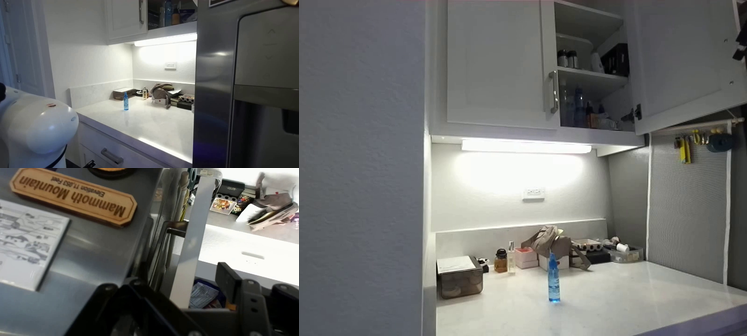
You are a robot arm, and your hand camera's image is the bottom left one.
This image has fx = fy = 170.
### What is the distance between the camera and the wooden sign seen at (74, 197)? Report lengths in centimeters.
Estimated at 15.1 centimeters.

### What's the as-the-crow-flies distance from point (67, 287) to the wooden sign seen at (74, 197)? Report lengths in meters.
Just about 0.078 meters.

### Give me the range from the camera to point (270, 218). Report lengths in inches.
The camera is 29.9 inches from point (270, 218).

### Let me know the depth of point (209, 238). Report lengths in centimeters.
The camera is 93.1 centimeters from point (209, 238).

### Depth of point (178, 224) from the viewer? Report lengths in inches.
Its depth is about 8.0 inches.

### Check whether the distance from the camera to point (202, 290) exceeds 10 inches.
yes

